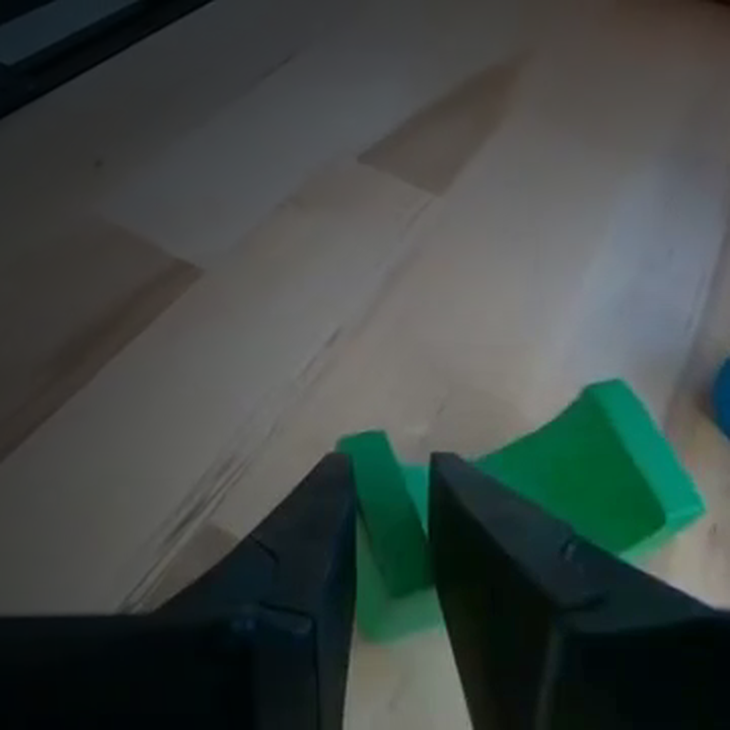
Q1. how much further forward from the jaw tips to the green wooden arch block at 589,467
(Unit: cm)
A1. 0.9 cm

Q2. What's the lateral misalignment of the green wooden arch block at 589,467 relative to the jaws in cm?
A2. right by 3.5 cm

